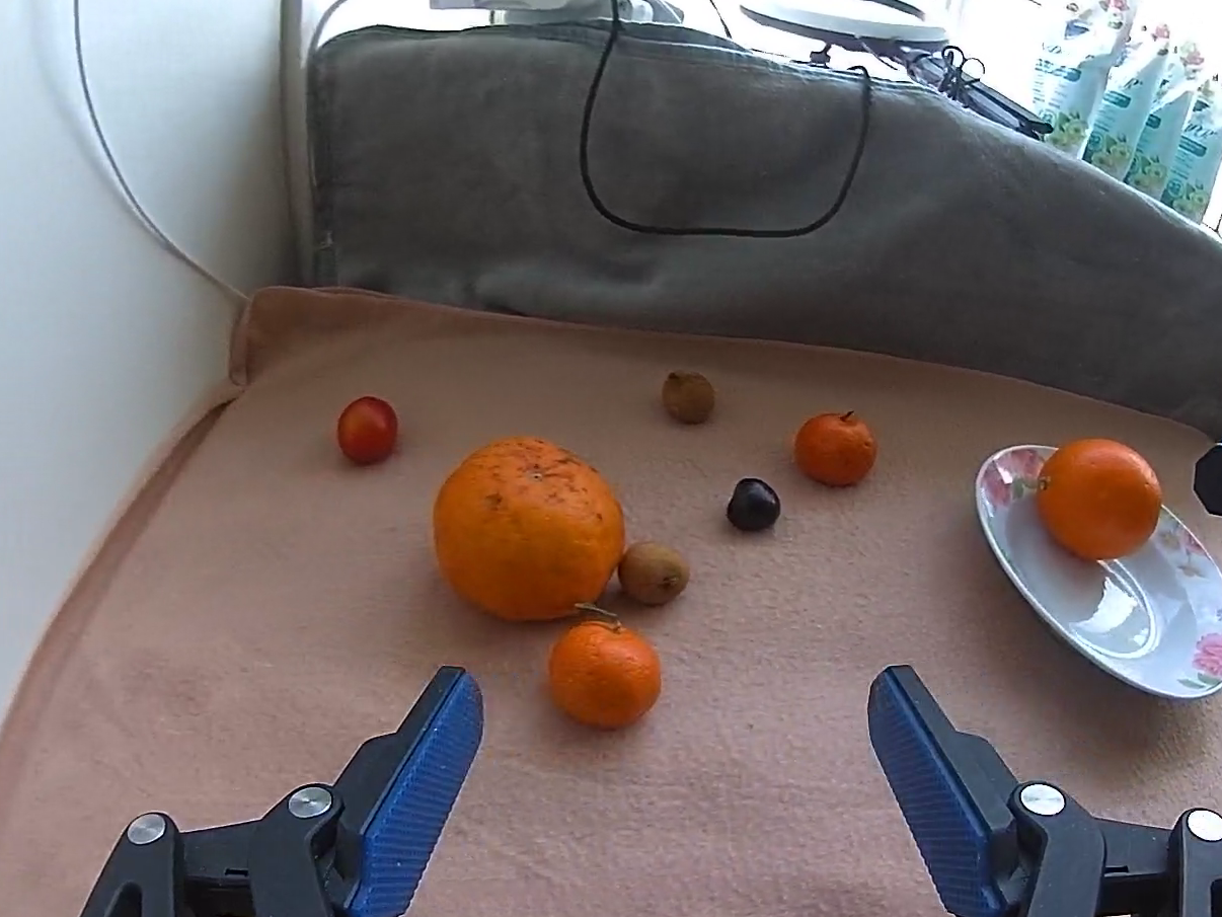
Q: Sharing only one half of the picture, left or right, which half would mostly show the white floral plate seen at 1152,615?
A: right
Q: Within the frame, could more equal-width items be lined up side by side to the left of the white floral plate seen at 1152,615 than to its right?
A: yes
